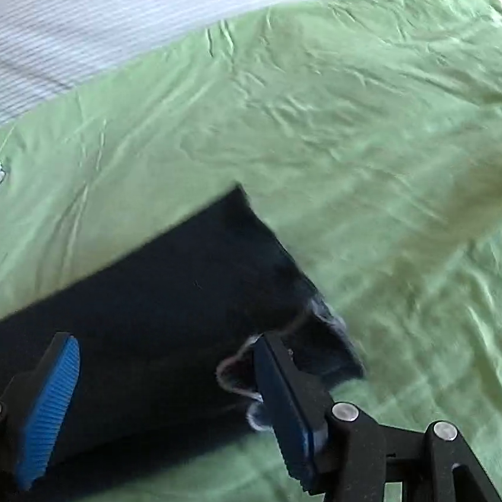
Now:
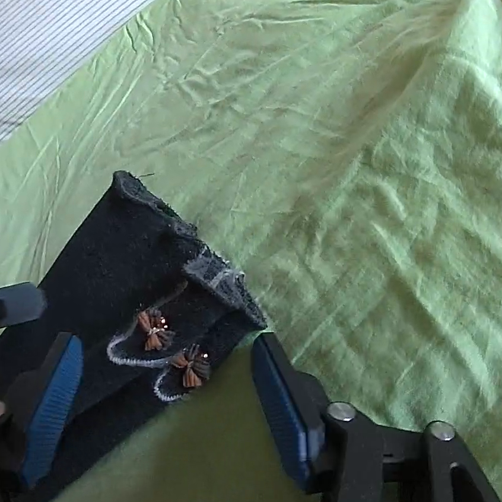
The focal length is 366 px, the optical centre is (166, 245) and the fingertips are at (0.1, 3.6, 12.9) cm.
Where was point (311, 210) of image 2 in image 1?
[415, 281]
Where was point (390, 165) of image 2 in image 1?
[486, 262]
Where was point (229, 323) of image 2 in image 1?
[342, 370]
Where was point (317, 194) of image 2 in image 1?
[420, 267]
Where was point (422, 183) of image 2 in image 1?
out of view
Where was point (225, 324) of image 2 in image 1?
[339, 371]
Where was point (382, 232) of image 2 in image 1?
[475, 316]
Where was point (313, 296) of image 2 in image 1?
[410, 355]
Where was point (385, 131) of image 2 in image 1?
[489, 232]
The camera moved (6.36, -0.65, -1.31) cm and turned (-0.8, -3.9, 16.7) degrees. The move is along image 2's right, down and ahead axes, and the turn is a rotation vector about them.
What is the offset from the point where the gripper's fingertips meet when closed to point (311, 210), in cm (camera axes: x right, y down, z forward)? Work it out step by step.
Match in image 1: (415, 281)
Lens distortion: too large to triangulate
Estimated depth ~ 14.7 cm
Right of the camera ~ 6.2 cm
Down from the camera ~ -1.5 cm
From the fingertips = (right, down, depth) - fingertips = (6.2, -1.5, 14.7) - (0.1, 3.6, 12.9) = (6.1, -5.1, 1.8) cm
Between the fingers? no
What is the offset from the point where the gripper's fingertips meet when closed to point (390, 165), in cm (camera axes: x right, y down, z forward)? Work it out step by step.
Match in image 1: (486, 262)
Lens distortion: too large to triangulate
Estimated depth ~ 12.5 cm
Right of the camera ~ 9.0 cm
Down from the camera ~ -3.2 cm
From the fingertips = (right, down, depth) - fingertips = (9.0, -3.2, 12.5) - (0.1, 3.6, 12.9) = (8.9, -6.8, -0.4) cm
Between the fingers? no
